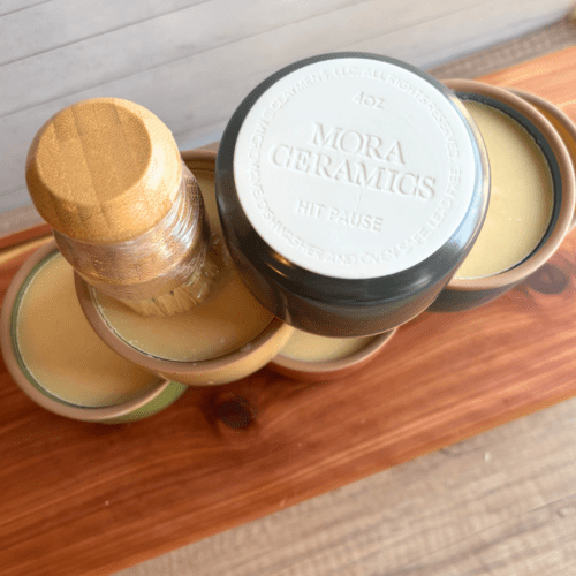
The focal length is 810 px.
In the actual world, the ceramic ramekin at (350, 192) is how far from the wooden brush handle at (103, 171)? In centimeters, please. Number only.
8.2

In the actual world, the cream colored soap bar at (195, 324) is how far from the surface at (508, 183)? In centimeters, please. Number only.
16.6

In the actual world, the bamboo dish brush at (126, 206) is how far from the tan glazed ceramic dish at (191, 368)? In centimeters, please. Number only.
8.7

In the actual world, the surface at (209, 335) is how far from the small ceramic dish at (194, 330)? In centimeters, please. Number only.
0.6

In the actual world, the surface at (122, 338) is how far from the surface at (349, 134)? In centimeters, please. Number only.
12.0

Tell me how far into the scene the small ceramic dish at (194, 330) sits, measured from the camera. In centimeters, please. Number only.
31.9

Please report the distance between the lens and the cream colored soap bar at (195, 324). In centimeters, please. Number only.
32.0

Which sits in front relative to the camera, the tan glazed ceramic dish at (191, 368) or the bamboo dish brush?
bamboo dish brush

